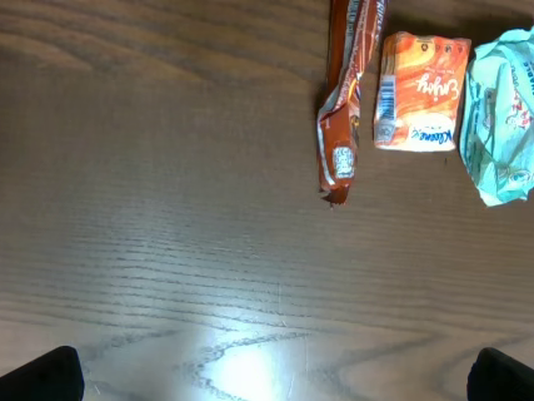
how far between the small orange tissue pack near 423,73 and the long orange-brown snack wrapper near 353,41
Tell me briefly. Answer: 2.0 inches
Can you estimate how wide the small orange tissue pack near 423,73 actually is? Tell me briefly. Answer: The small orange tissue pack near 423,73: about 2.1 inches.
